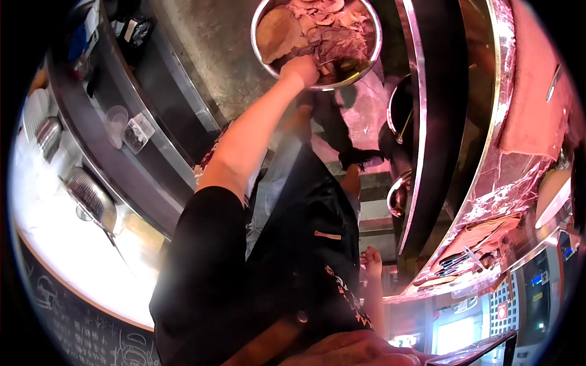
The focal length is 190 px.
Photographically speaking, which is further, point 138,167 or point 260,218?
point 138,167

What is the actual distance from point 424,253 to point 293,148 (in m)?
0.517

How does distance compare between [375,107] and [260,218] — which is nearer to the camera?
[260,218]

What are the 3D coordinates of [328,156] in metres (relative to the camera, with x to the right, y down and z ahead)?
(0.197, -0.201, 1.210)

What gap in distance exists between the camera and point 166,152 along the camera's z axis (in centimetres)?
70.4

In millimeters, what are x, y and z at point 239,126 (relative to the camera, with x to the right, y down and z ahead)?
(-107, -109, 312)

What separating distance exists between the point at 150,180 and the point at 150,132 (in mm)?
345

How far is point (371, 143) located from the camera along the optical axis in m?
1.040

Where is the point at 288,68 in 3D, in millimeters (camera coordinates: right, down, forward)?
(-24, -273, 368)

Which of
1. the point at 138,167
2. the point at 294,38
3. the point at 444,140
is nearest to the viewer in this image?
the point at 444,140

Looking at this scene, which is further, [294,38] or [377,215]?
[377,215]

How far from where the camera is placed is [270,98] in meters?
0.334

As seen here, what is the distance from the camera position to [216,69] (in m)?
0.813

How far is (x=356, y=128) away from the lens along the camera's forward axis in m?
0.992

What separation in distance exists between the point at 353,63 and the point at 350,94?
0.416 metres

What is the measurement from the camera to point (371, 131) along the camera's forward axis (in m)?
0.987

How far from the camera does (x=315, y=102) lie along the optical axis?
95.4 centimetres

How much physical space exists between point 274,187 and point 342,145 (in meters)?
0.743

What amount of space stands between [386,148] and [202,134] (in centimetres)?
112.9

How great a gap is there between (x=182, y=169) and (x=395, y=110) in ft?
3.099

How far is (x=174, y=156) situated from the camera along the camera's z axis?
71.5 cm

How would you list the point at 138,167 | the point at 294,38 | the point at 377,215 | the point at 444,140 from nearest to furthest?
the point at 444,140, the point at 294,38, the point at 138,167, the point at 377,215

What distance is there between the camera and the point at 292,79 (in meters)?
0.355
